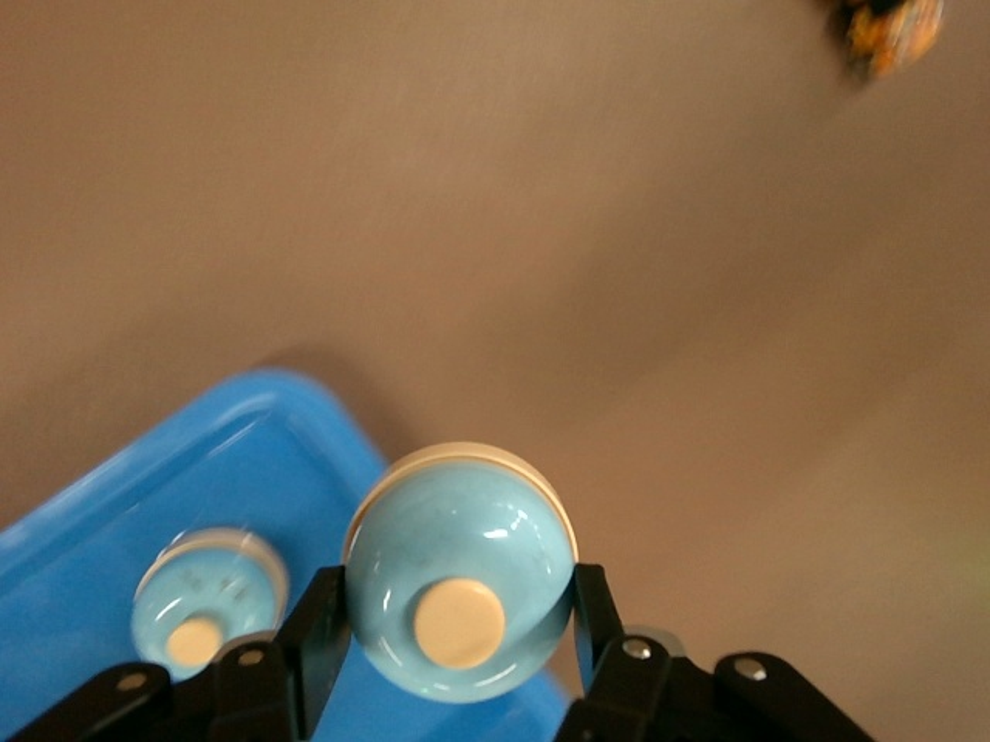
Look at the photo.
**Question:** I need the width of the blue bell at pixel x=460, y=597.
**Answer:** 5.3 centimetres.

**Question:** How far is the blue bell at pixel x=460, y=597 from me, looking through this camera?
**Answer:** 12.9 centimetres.

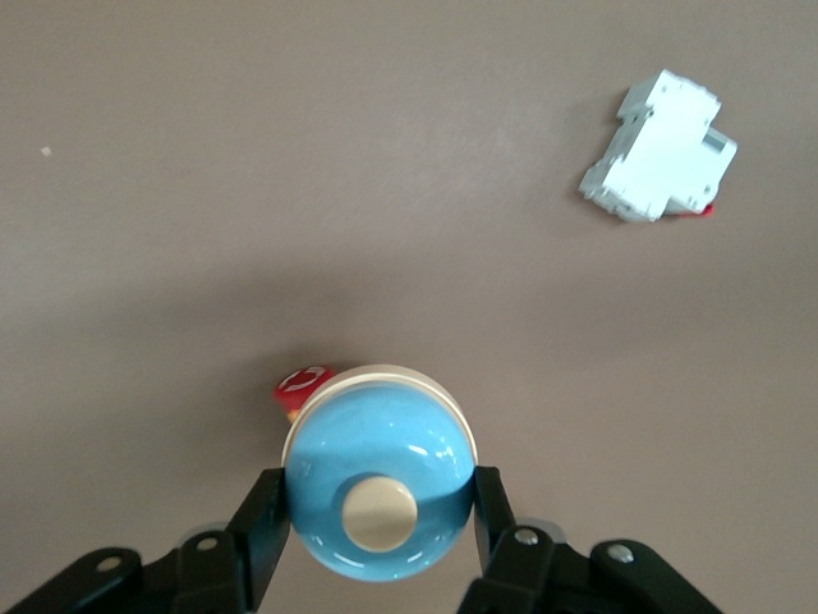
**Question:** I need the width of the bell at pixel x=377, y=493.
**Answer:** 5.4 centimetres.

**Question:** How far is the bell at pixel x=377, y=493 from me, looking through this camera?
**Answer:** 12.8 centimetres.

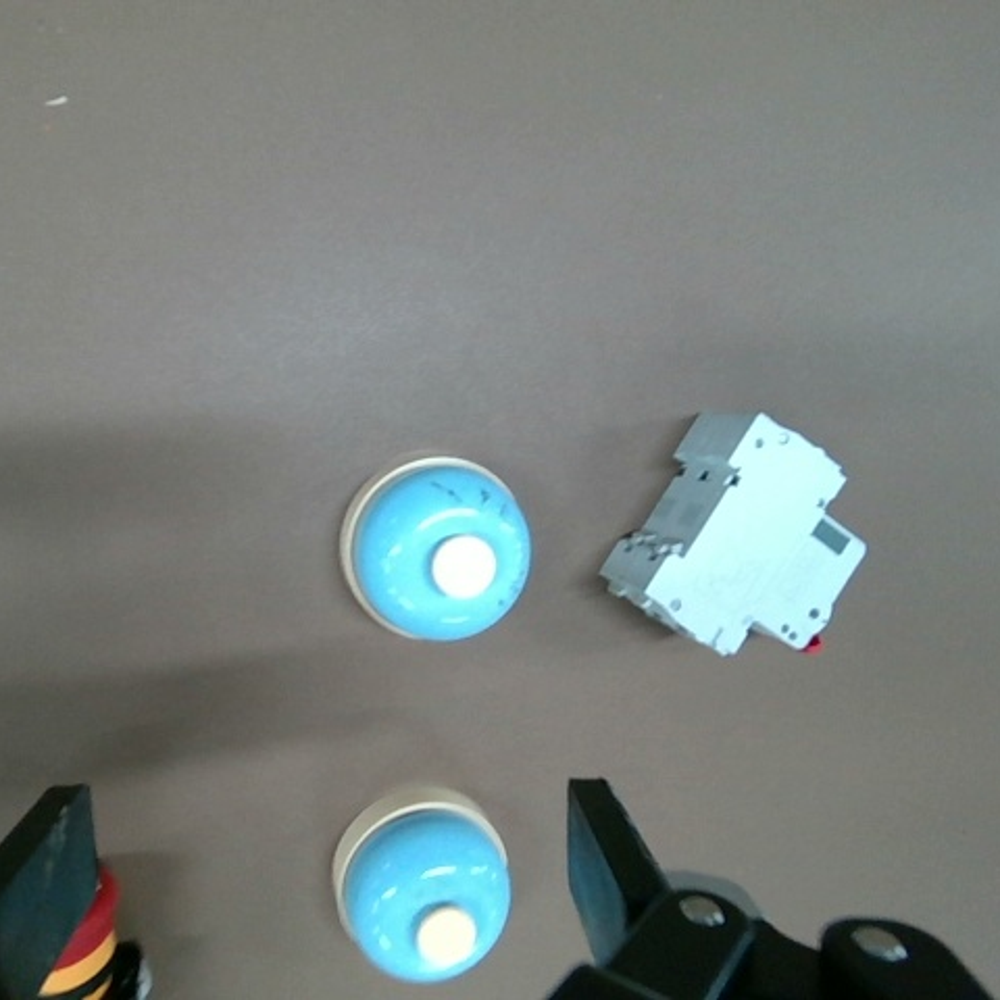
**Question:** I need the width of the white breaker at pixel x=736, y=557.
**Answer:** 6.9 centimetres.

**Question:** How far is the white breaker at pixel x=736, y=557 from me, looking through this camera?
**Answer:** 27.6 centimetres.

